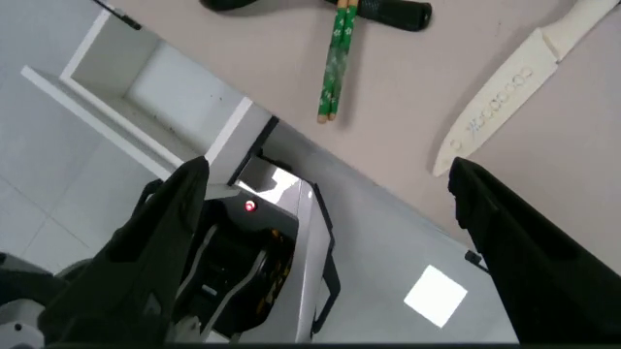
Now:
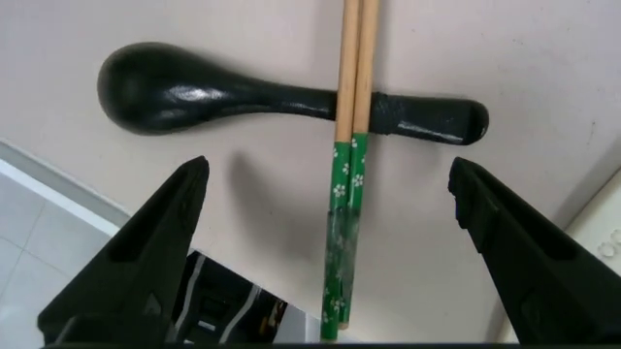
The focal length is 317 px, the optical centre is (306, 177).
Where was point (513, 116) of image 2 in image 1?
[447, 17]
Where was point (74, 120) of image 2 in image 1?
[168, 6]
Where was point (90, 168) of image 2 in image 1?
[174, 37]
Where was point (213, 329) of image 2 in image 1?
[215, 294]
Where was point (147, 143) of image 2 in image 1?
[212, 22]
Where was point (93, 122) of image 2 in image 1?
[180, 8]
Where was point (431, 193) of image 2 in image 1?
[392, 62]
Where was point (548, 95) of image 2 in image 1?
[470, 5]
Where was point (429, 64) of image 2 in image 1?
out of view
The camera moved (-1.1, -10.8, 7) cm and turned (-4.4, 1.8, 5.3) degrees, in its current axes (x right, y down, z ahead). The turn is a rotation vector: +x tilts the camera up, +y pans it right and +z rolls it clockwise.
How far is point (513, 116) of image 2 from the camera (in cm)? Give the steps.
Match in image 1: (447, 17)
Lens distortion: small
With the camera's turn undone = (447, 17) rotated by (4.4, -1.8, -5.3) degrees = (424, -25)
Disparity in y = -25 - 116 = -141 px
Pixels from centre = -25 - 177 = -202 px
Depth = (focal length * move down - pixels from centre * move ahead) / disparity = (317 * (-10.8) - (-202) * 7) / (-141) = (-3423.6 - (-1414)) / (-141) = -2009.6 / (-141) = 14.3 cm
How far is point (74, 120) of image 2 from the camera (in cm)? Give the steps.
Match in image 1: (168, 6)
Lens distortion: small
With the camera's turn undone = (168, 6) rotated by (4.4, -1.8, -5.3) degrees = (132, -15)
Disparity in y = -15 - 120 = -135 px
Pixels from centre = -15 - 177 = -192 px
Depth = (focal length * move down - pixels from centre * move ahead) / disparity = (317 * (-10.8) - (-192) * 7) / (-135) = (-3423.6 - (-1344)) / (-135) = -2079.6 / (-135) = 15.4 cm
